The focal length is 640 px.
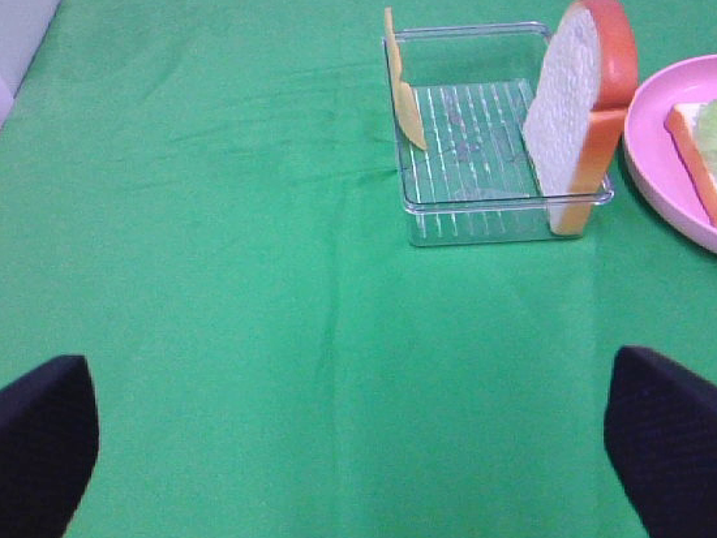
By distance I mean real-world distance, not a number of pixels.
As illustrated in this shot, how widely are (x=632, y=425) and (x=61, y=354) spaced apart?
0.372 m

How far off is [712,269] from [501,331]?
150 mm

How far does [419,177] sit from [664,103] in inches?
8.09

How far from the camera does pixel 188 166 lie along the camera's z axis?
0.497m

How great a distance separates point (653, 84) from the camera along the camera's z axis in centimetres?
49.3

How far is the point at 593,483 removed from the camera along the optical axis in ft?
1.155

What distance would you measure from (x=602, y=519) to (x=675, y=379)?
10.71 inches

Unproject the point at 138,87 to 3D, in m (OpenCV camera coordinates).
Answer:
(-0.192, -0.159, 0.555)

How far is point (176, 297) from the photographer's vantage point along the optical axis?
0.427 m

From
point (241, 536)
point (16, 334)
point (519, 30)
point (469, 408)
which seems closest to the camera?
point (241, 536)

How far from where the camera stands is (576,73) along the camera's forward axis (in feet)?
1.252

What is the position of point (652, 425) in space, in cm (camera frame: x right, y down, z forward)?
(4.8, 2.5, 10.9)

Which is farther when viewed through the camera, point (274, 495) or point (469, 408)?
point (469, 408)

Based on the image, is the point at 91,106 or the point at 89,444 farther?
the point at 91,106

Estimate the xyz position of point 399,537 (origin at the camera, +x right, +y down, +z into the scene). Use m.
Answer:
(0.021, 0.136, 0.339)

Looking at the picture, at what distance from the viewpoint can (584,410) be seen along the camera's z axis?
1.232ft

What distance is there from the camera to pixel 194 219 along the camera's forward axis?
18.33 inches

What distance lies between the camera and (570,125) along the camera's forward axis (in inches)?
15.60

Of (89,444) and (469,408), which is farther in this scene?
(469,408)

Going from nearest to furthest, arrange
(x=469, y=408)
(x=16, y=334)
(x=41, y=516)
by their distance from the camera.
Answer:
(x=41, y=516), (x=469, y=408), (x=16, y=334)

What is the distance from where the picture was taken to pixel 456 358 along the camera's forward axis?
0.396m

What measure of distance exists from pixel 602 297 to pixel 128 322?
0.305 metres

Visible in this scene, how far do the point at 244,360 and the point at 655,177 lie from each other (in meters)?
0.320
